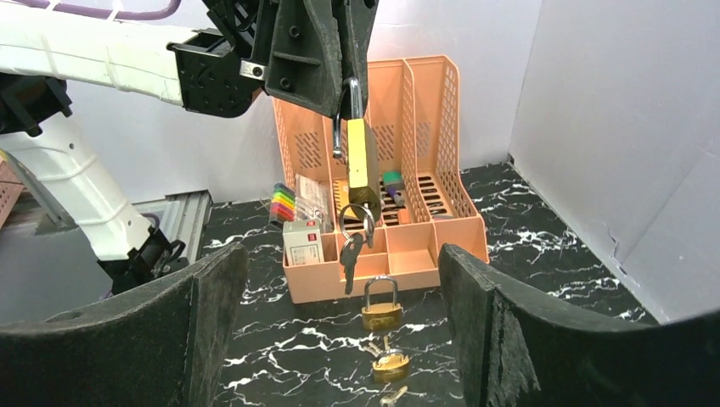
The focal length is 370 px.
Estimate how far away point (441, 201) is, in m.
0.780
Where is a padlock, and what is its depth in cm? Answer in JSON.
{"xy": [381, 314], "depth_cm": 53.0}
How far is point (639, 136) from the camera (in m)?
0.562
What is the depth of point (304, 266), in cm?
54.9
